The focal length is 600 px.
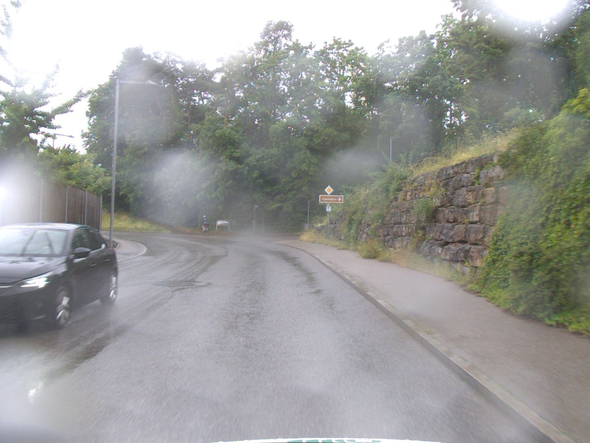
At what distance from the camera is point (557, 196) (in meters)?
9.79

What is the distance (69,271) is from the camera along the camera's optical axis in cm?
866

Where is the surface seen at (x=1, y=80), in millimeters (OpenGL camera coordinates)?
(-11855, 5422, -24167)

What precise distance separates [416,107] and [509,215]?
38378mm

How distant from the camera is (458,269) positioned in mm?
14077

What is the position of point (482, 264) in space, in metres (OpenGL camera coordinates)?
(3.96, -0.87, -12.50)

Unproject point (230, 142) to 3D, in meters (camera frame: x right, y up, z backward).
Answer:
(-6.41, 7.47, -59.11)

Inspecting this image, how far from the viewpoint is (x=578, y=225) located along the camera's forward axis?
891 centimetres

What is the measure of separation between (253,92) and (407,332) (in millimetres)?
51451

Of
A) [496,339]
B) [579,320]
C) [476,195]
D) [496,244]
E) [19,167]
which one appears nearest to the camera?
[496,339]

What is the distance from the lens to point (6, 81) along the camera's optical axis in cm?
2433

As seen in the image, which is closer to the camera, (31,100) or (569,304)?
(569,304)

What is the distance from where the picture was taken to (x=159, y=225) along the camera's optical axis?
6777cm

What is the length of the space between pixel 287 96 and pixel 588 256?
50510mm

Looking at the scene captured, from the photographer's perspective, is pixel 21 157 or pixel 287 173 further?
pixel 287 173

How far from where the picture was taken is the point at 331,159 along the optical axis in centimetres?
5432

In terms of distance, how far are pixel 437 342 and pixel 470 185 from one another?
9.58m

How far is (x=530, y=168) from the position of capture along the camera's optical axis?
443 inches

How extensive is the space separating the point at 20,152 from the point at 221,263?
9044 millimetres

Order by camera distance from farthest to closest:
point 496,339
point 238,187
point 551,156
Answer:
1. point 238,187
2. point 551,156
3. point 496,339

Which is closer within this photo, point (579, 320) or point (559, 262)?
point (579, 320)

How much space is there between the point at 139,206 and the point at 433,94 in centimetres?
3916

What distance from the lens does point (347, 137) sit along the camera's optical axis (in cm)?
5440
